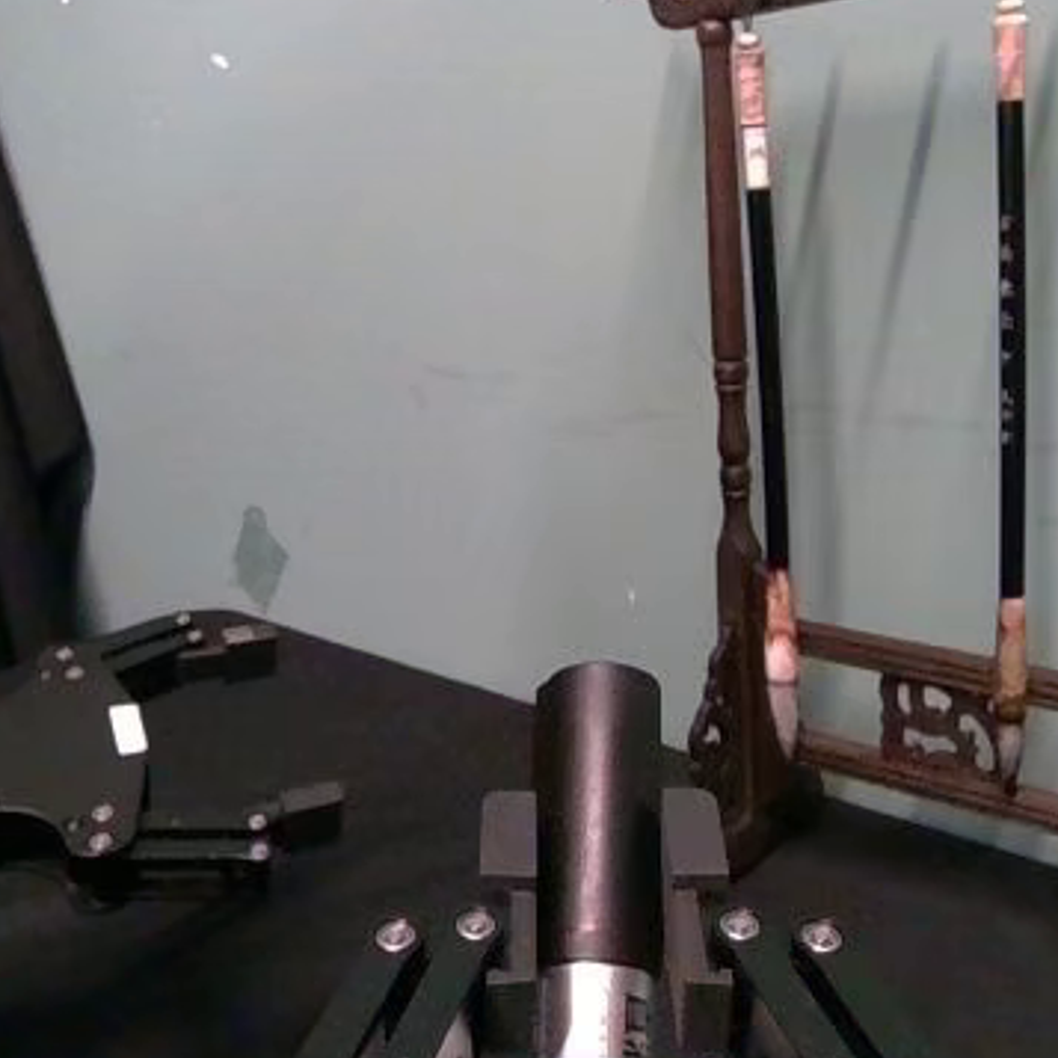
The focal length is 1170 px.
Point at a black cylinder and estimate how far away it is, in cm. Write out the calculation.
Location: (600, 730)
Edges: (596, 665), (600, 961)
Size in the image = √((600 − 596)² + (961 − 665)²) = 296 px
Actual size ≈ 4.0 cm
Distance = focal length × actual size / size in the image = 1170 × 4.0 / 296 = 15.8 cm
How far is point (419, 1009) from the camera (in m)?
0.124
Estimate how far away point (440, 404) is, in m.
0.638
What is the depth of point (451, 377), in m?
0.626
